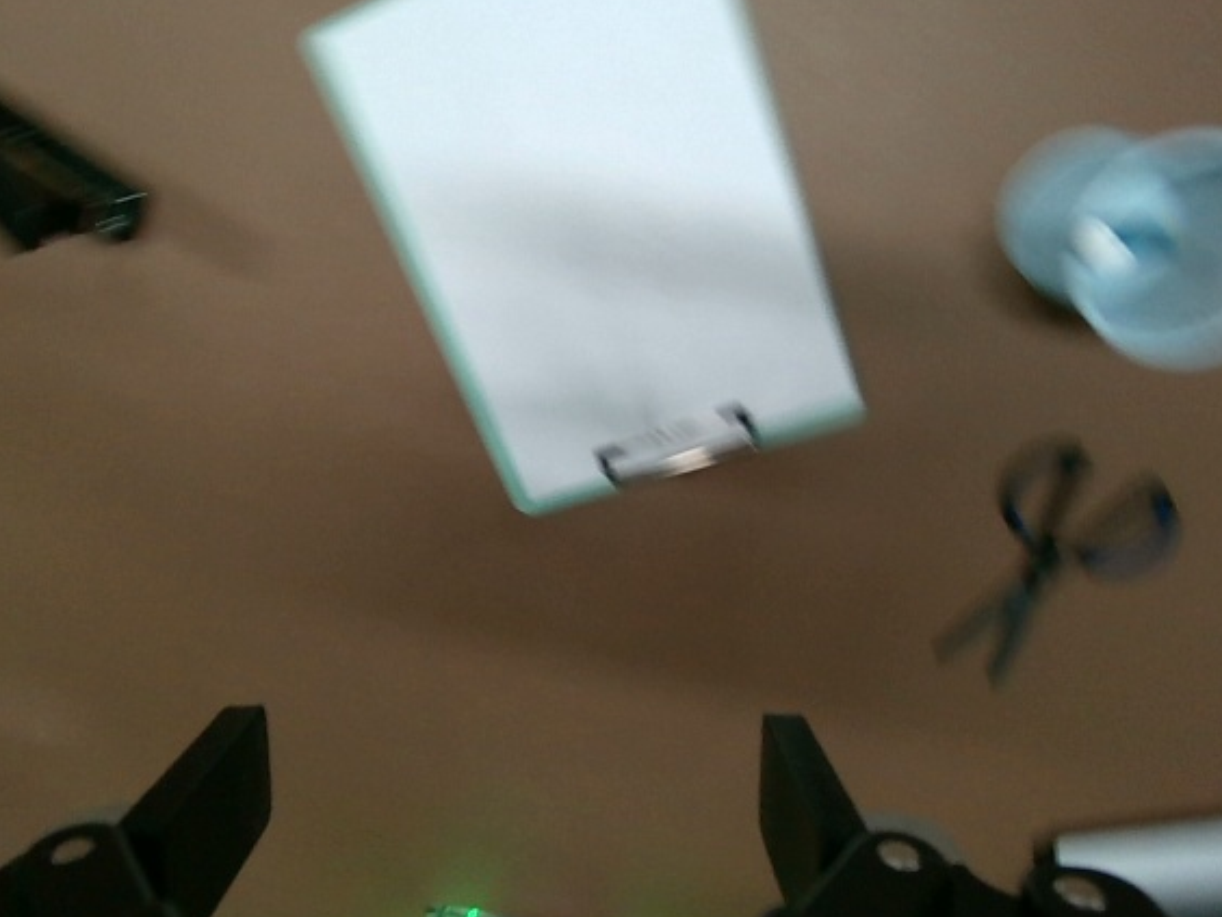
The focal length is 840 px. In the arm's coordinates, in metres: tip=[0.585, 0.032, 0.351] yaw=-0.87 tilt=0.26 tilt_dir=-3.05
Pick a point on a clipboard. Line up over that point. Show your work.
Clipboard: at (551, 105)
Where the gripper would land: (640, 338)
Gap right in the image ~ -0.050 m
Gap up in the image ~ 0.130 m
Image right, in the arm's axes = (cos(yaw), sin(yaw)) = (cos(-0.87), sin(-0.87)) = (0.645, -0.764)
Image up, in the arm's axes = (-sin(yaw), cos(yaw)) = (0.764, 0.645)
Move = gap right * image right + gap up * image up = -0.050 * (0.645, -0.764) + 0.130 * (0.764, 0.645) = (0.067, 0.122) m
New position = tip + move = (0.585, 0.032) + (0.067, 0.122) = (0.652, 0.154) m
Length of the move = sqrt(0.067**2 + 0.122**2) = 0.139 m
Lined up before moving (within 0.02 m)? 0.139 >= 0.02, so no
